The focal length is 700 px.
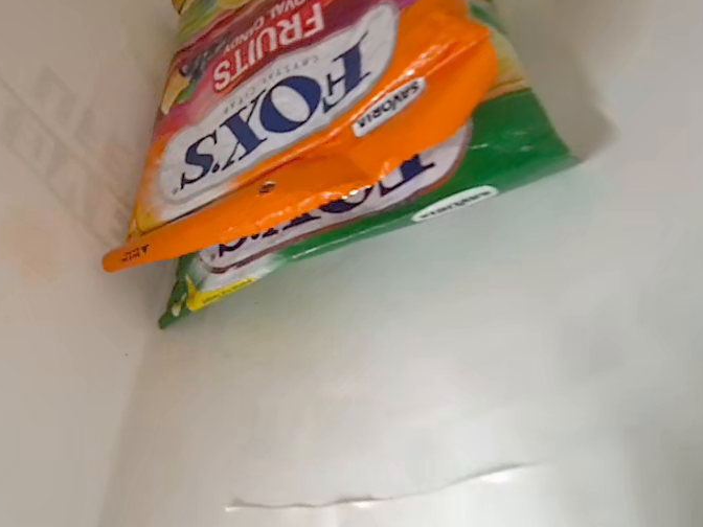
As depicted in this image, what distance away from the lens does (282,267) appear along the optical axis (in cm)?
25.5

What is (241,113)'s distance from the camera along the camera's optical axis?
0.786 ft

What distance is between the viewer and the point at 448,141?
207 mm

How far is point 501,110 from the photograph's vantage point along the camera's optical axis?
20.5 centimetres

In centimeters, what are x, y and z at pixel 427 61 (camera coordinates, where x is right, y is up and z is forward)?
(1.9, 5.2, 20.5)

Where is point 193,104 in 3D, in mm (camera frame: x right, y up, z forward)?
(-61, 55, 259)

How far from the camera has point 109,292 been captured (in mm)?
246

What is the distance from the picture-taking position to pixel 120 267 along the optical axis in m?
0.245

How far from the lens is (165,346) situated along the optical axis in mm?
251

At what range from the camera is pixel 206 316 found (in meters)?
0.254

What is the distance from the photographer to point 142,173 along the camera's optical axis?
0.276 metres
